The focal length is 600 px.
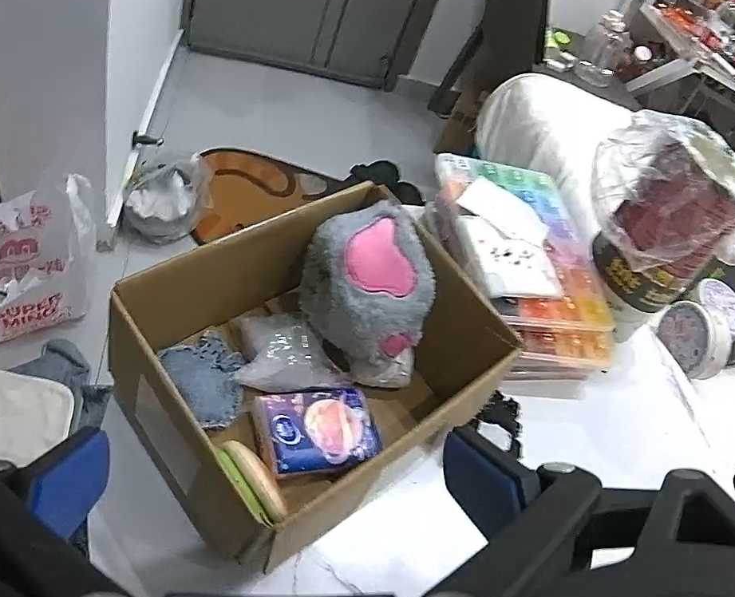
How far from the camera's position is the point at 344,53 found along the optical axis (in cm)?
189.0

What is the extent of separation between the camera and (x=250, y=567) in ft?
1.058

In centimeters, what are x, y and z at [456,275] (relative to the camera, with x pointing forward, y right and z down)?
(38.5, 5.9, -1.5)

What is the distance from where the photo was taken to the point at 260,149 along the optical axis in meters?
1.613

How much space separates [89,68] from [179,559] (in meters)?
0.870

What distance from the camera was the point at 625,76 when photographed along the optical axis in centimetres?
166.2

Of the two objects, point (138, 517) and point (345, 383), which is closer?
point (138, 517)

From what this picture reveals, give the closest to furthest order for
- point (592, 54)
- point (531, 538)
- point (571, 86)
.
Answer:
point (531, 538) < point (571, 86) < point (592, 54)

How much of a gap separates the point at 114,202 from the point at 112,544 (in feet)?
3.475

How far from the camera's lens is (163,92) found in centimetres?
163.0

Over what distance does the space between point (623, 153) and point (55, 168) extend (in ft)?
3.383

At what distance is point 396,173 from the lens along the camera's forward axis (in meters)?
1.641

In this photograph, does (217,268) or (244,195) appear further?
(244,195)

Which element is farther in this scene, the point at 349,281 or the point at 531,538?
the point at 349,281

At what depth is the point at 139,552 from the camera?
30.6 cm

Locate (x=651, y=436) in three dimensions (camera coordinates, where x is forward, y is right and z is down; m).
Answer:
(0.496, 0.267, 0.126)

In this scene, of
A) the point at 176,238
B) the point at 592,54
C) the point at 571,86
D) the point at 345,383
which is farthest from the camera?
the point at 592,54

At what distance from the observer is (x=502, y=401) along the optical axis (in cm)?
44.4

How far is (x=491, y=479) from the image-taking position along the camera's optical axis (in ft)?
0.390

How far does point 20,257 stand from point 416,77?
1504 mm

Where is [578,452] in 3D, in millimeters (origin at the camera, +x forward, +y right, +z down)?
(457, 176, 125)

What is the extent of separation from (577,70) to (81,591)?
1807 mm

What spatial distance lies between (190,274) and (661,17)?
70.63 inches
